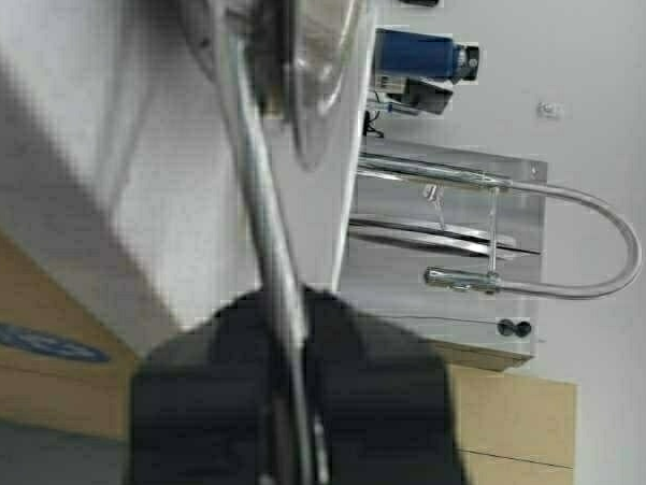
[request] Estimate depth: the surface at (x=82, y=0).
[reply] 12.6 centimeters
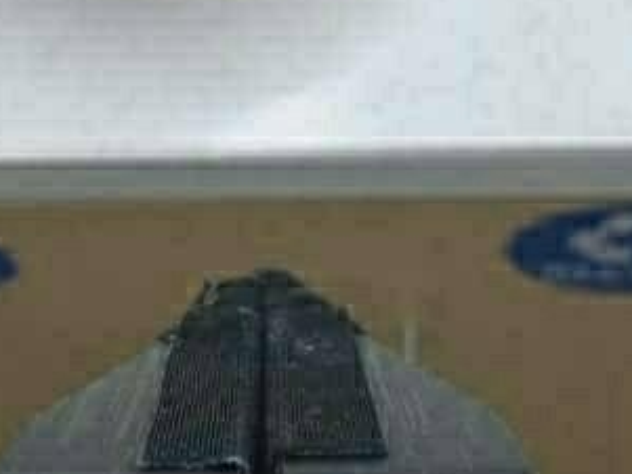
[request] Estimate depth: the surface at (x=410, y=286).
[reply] 53.4 centimeters
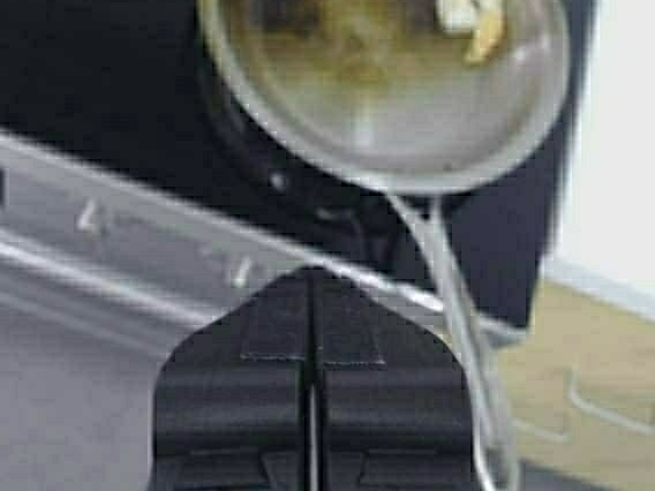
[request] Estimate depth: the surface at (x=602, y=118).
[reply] 51.7 centimeters
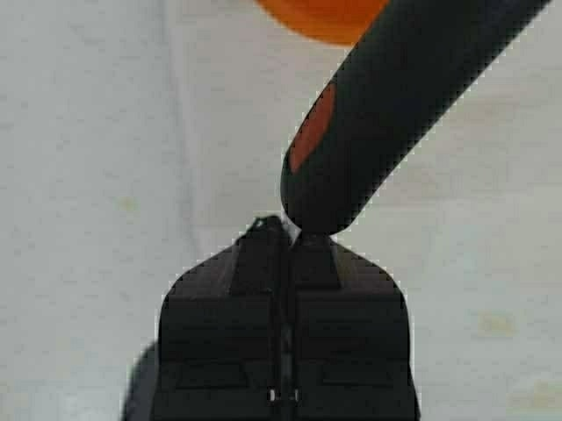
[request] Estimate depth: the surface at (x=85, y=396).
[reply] 42.6 centimeters
